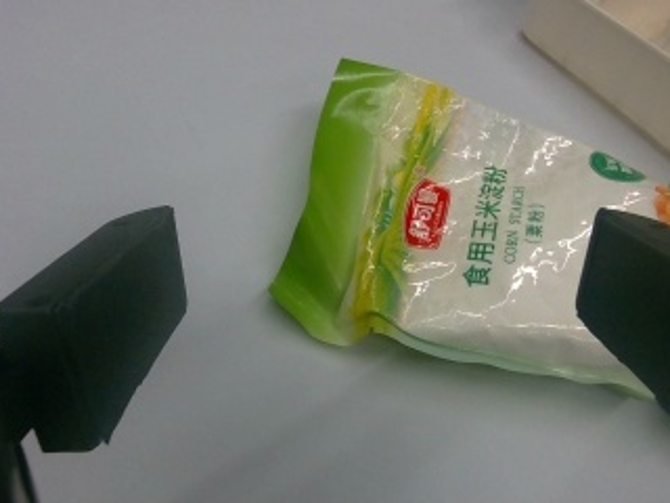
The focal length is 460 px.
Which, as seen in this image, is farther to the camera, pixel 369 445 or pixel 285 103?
pixel 285 103

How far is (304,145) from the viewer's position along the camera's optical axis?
0.821 ft

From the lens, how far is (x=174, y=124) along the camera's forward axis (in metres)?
0.244

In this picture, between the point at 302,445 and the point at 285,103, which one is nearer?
the point at 302,445

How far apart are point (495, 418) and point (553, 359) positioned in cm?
3.3

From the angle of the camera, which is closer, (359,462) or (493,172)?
(359,462)

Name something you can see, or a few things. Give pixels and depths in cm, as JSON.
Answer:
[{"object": "pouch", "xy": [476, 252], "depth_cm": 19.1}]

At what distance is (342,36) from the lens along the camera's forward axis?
0.319 metres

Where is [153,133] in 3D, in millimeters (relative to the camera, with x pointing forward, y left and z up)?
(238, 93, 61)

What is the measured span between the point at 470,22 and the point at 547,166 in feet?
0.680

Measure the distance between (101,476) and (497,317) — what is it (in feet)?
0.487

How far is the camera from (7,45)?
0.259 meters

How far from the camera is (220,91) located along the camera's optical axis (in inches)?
10.47

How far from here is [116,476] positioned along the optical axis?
14.8 centimetres

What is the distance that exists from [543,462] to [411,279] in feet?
0.282

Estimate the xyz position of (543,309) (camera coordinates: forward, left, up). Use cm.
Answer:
(17.7, -8.3, -2.3)

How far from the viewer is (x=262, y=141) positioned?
0.247 m

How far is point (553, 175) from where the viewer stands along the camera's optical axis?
20.9 cm
